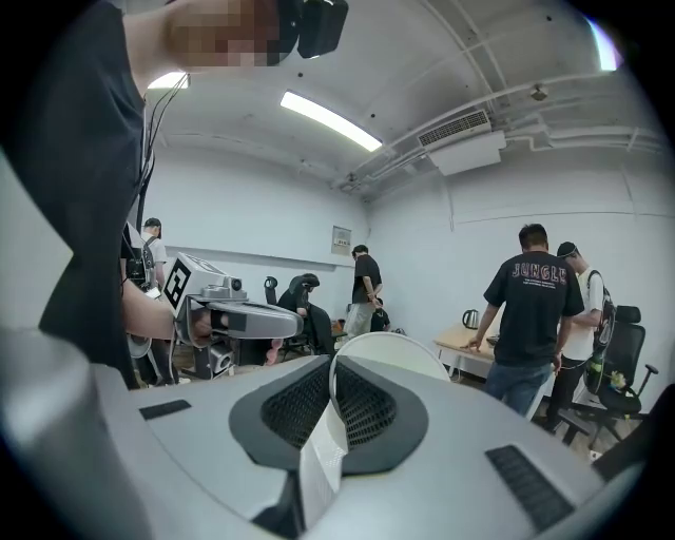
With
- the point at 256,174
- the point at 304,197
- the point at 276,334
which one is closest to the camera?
the point at 276,334

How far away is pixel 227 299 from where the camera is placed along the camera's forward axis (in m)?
0.179

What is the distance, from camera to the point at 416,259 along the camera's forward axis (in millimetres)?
2533

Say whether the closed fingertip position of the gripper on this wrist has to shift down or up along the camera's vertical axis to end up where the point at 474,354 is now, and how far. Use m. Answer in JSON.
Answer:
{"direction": "down", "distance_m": 0.549}

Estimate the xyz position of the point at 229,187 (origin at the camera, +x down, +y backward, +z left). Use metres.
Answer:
(-1.394, -2.043, 1.667)

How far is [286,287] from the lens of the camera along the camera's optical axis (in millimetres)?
2698

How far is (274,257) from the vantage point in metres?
2.569

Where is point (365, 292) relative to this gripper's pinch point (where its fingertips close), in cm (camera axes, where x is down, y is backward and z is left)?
(16.3, -188.3, -38.6)

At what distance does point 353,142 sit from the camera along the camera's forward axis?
2.061m

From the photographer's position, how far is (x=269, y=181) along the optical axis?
236.6 cm

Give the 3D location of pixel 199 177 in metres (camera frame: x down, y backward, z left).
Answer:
(-1.513, -1.778, 2.089)

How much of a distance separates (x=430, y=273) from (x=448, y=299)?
48.4cm

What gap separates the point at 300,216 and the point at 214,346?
111.23 inches

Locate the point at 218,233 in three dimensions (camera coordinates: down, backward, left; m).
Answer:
(-0.631, -2.030, 1.741)

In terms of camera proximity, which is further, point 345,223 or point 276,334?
point 345,223

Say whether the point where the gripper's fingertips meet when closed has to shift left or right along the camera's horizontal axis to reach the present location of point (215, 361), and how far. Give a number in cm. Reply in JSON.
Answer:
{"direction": "left", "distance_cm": 14.0}

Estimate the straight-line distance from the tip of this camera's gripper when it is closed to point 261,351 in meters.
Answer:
0.135

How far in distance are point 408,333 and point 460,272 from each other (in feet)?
4.360

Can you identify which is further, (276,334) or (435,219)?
(435,219)

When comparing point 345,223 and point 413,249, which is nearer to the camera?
point 413,249

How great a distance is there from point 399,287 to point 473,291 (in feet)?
4.088

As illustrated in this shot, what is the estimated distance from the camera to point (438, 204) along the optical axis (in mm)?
2193

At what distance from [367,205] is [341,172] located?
1.160 meters

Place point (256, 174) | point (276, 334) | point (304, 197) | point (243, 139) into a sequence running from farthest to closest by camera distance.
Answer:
1. point (304, 197)
2. point (256, 174)
3. point (243, 139)
4. point (276, 334)

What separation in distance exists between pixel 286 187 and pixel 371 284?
2.199 m

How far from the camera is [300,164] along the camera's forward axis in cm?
244.3

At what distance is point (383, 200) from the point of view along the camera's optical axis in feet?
10.432
